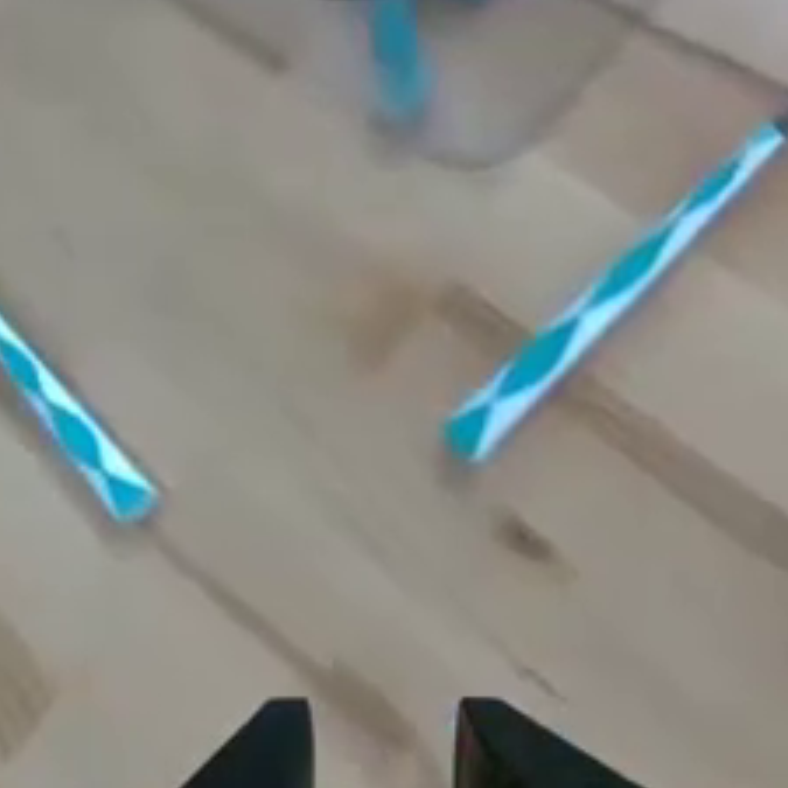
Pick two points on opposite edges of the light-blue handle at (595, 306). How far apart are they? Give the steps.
Real size ≈ 12.0 cm
Opposite edges: (455, 452), (771, 124)
Size in pixels = √((771 − 455)² + (452 − 124)²) = 455 px
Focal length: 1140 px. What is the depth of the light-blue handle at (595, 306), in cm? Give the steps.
Depth = focal length × real size ÷ size in pixels = 1140 × 12.0 ÷ 455 = 30.1 cm
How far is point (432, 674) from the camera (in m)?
0.33
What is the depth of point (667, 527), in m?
0.31
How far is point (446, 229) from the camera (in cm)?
34.5
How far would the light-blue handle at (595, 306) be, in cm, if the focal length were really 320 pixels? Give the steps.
Depth = focal length × real size ÷ size in pixels = 320 × 12.0 ÷ 455 = 8.4 cm
